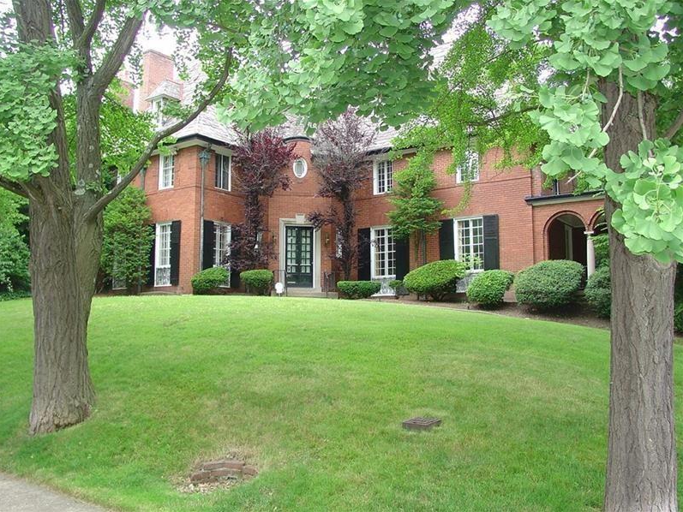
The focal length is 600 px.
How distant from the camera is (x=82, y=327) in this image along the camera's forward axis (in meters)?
7.18

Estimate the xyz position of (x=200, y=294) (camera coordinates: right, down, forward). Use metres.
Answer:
(-4.52, 1.22, 19.03)

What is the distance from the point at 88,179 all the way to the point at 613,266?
615 centimetres

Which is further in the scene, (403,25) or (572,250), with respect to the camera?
(572,250)

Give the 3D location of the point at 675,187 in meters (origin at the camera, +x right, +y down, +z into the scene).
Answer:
(1.41, -0.29, 2.52)

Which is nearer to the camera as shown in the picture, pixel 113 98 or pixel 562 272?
pixel 113 98

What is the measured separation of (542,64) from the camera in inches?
335

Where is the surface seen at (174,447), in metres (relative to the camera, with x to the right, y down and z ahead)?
(-1.67, 1.91, 5.94)

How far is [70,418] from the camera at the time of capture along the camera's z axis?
22.4 feet

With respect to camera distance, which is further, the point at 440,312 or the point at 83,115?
the point at 440,312

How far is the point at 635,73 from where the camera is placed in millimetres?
3097

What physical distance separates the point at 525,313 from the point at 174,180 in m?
12.5

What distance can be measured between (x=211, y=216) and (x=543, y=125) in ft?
60.2

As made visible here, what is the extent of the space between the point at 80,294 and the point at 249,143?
13.4 m

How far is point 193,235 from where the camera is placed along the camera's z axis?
64.8 ft

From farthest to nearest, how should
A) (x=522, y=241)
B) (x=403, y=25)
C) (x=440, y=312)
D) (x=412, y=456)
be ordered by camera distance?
(x=522, y=241) > (x=440, y=312) > (x=412, y=456) > (x=403, y=25)

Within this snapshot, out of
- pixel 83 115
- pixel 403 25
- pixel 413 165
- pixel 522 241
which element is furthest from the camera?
pixel 522 241

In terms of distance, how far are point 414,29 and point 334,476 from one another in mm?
3546

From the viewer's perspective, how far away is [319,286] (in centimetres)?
2147

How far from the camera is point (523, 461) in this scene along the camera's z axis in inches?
199

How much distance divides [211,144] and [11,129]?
15027 mm

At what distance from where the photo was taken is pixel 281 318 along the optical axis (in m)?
10.9

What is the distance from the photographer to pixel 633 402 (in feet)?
12.0
